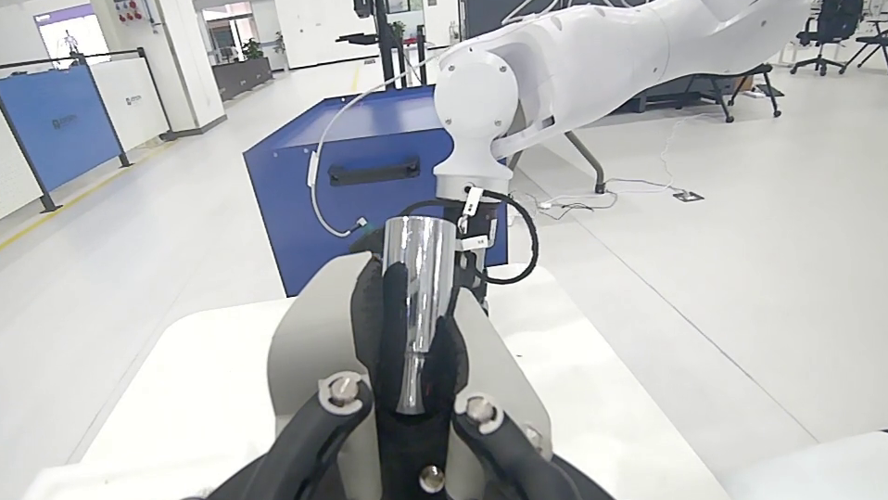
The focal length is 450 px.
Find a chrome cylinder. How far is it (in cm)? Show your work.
Location: (421, 283)
Endpoints: (408, 414), (422, 216)
Size in the image = √((422 − 408)² + (414 − 216)²) = 198 px
Physical size ≈ 5.5 cm
Distance from the camera = focal length × physical size ÷ size in the image = 450 × 5.5 ÷ 198 = 12.5 cm
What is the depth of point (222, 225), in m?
2.815
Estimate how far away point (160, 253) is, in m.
2.562
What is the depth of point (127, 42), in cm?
499.8
